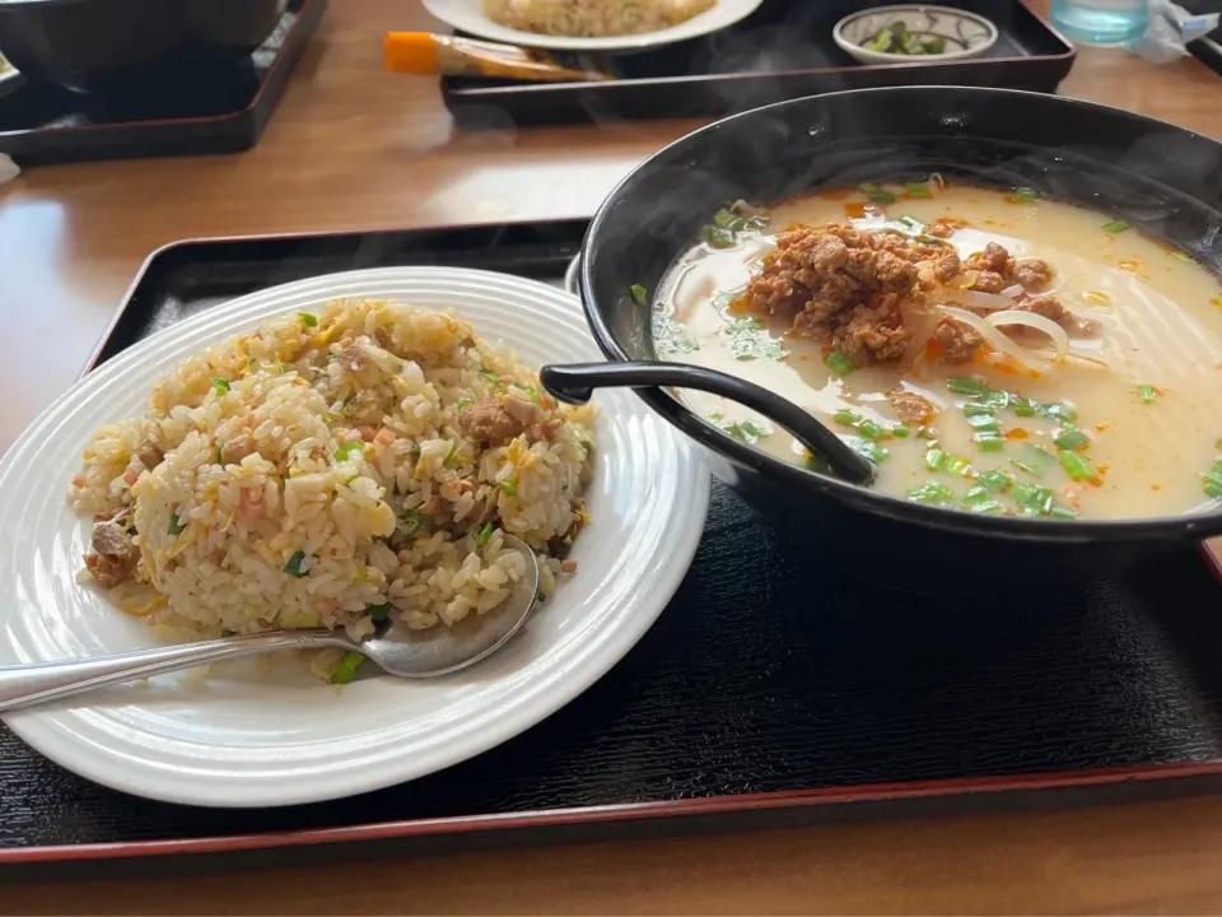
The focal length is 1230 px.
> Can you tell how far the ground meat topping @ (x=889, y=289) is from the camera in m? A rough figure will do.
0.46 meters
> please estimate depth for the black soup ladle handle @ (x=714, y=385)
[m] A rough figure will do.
0.37 meters
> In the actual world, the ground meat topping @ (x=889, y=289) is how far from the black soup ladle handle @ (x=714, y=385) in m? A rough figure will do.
0.13 meters
